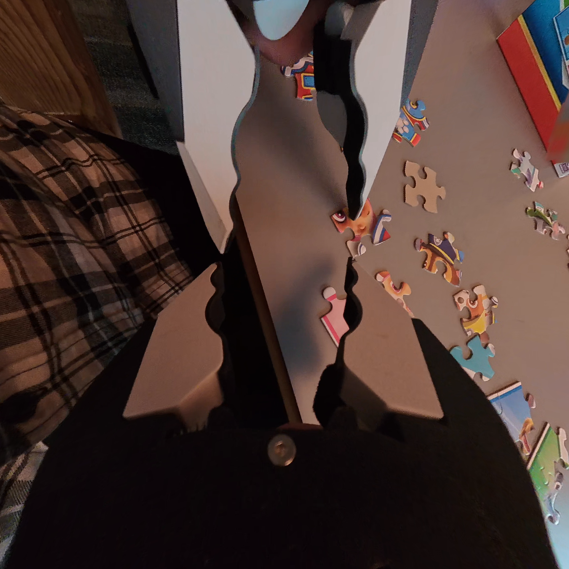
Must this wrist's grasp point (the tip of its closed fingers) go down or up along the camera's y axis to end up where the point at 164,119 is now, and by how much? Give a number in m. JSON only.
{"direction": "up", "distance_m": 0.581}

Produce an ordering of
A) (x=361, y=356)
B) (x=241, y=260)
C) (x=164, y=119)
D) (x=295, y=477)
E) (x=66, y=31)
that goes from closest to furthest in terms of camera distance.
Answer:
(x=295, y=477) → (x=361, y=356) → (x=241, y=260) → (x=66, y=31) → (x=164, y=119)

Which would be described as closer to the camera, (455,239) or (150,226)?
(455,239)

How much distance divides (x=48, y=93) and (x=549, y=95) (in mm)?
884

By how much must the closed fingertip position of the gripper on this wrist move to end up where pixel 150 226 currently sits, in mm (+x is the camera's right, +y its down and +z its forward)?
(-138, -44, 92)

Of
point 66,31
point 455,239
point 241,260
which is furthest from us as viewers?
point 66,31

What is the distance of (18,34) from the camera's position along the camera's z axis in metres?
0.43

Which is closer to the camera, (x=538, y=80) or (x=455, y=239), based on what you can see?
(x=455, y=239)

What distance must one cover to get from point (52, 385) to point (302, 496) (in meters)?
0.13

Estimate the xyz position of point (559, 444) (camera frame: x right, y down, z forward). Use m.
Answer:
(0.232, 0.135, 0.202)

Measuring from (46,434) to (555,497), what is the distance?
1.148 ft

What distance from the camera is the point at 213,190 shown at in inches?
4.29

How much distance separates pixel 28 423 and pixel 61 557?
3.82 inches

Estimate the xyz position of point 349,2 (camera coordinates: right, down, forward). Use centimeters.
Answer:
(2.5, -11.1, 9.4)

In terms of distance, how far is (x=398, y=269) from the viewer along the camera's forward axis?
0.584ft

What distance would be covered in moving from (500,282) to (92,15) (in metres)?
1.43

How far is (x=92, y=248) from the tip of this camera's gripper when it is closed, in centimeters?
15.1

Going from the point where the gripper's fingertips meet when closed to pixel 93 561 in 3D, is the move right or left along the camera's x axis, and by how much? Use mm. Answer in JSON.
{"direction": "left", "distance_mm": 30}

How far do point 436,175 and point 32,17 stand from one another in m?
0.71

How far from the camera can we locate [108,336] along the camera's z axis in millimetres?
153

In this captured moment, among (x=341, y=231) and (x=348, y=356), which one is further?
(x=341, y=231)

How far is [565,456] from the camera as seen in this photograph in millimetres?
202

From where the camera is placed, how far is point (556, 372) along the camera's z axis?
0.22 metres

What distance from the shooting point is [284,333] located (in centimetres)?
14.2

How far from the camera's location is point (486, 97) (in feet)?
0.83

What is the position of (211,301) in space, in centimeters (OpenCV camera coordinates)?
(-3.0, 0.7, 9.7)

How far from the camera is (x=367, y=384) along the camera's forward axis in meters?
0.07
